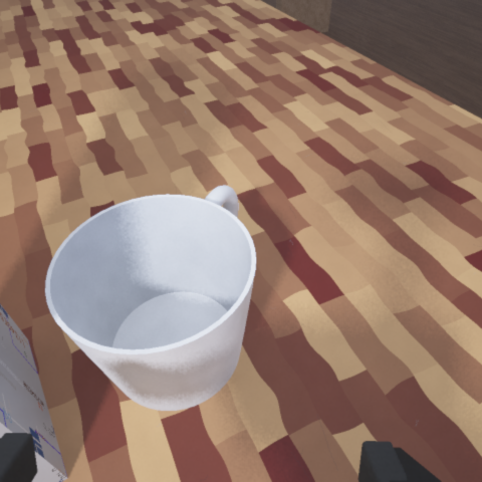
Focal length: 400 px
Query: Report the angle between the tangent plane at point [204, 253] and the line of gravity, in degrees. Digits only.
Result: 7
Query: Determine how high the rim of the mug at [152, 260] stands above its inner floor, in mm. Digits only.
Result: 71
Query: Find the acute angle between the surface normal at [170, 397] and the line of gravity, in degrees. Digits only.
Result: 83
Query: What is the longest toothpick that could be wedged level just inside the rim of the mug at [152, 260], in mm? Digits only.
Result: 89
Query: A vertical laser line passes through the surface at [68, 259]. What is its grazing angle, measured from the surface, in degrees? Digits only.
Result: 6
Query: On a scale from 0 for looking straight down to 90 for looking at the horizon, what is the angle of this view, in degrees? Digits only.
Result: 44
